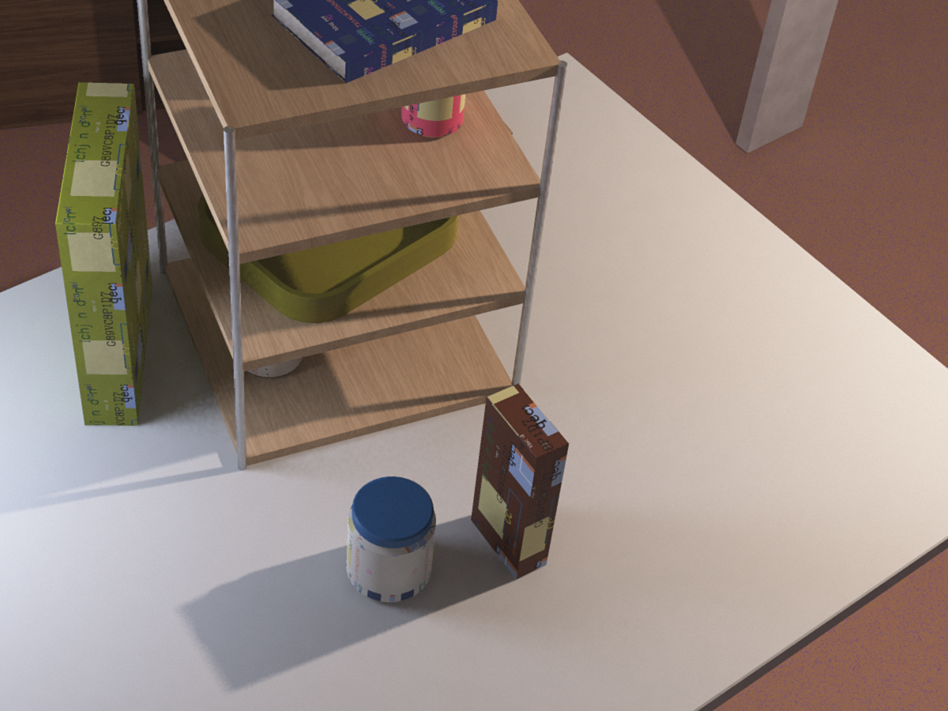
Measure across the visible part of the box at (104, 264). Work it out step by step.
Real size ≈ 36.5 cm
Endpoints: (88, 83), (119, 425)
Size in pixels = √((119 − 88)² + (425 − 83)²) = 343 px
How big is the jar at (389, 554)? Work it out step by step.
Real size ≈ 12.7 cm
Endpoints: (388, 601), (393, 477)
Size in pixels = √((393 − 388)² + (601 − 477)²) = 124 px
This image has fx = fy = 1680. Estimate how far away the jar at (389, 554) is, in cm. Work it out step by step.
Depth = focal length × real size ÷ size in pixels = 1680 × 12.7 ÷ 124 = 172.1 cm
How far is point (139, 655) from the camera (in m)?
1.623
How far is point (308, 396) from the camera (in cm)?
184.5
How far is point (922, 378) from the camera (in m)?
1.953
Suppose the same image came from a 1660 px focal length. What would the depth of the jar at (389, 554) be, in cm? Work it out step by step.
Depth = focal length × real size ÷ size in pixels = 1660 × 12.7 ÷ 124 = 170.0 cm
